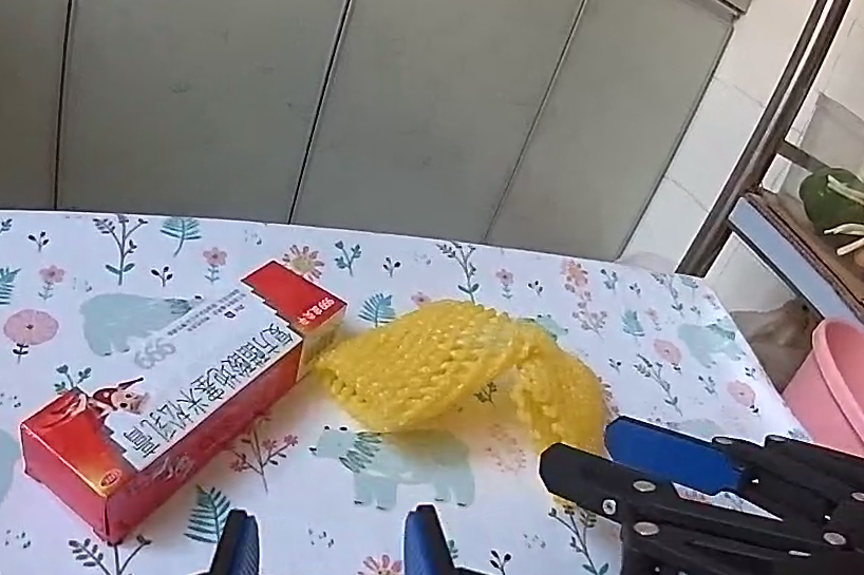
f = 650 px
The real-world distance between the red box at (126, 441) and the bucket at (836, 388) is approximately 42.3 cm.
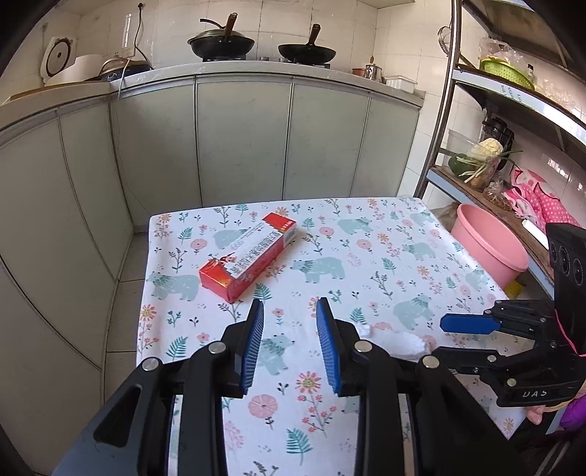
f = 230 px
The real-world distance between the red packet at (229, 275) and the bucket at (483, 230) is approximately 61.7 cm.
